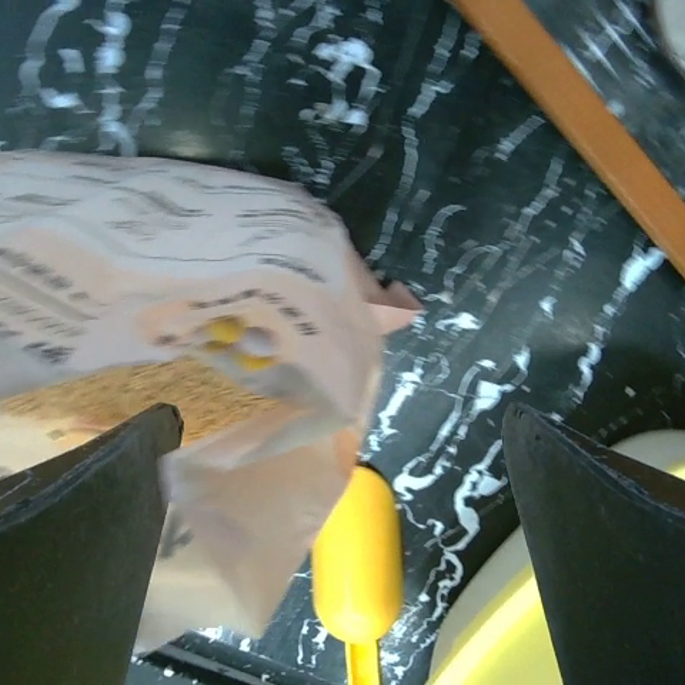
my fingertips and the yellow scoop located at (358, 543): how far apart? 218mm
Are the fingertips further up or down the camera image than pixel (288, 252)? down
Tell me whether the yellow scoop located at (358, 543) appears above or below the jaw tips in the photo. below
